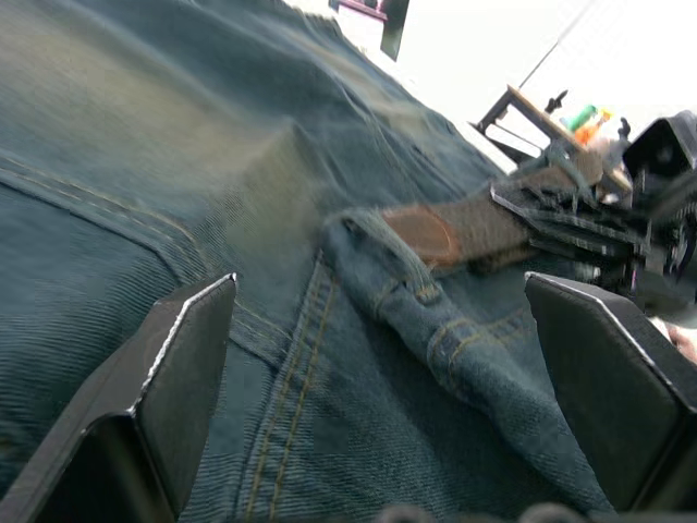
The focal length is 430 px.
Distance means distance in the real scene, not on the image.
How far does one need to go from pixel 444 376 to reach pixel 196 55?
0.203m

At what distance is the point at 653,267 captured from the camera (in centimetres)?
20.7

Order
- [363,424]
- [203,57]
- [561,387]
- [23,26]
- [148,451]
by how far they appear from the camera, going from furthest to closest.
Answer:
[203,57]
[23,26]
[363,424]
[561,387]
[148,451]

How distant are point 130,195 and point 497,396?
129 mm

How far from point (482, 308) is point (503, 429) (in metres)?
0.080

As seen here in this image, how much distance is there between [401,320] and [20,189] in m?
0.119

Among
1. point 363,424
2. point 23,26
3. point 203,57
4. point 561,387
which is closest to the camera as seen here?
point 561,387

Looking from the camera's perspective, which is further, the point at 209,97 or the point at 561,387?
the point at 209,97

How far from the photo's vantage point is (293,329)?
137 millimetres

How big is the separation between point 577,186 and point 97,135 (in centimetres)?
22.7

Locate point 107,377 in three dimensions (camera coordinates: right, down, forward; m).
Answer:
(-0.034, 0.018, 0.061)

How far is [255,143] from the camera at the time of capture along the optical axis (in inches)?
7.79

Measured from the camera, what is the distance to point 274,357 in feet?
0.411

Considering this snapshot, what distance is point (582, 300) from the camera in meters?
0.082

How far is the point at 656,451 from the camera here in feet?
0.201

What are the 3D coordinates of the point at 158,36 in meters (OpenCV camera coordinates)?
(-0.095, -0.111, 0.221)

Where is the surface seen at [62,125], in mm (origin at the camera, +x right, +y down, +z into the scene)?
(-92, -41, 141)

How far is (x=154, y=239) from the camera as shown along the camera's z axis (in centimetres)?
12.2

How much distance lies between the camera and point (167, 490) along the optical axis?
6.5cm

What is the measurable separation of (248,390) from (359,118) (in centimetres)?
22.8

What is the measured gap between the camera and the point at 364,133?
0.938 ft

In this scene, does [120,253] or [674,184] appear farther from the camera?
[674,184]

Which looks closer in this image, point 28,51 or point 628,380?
point 628,380
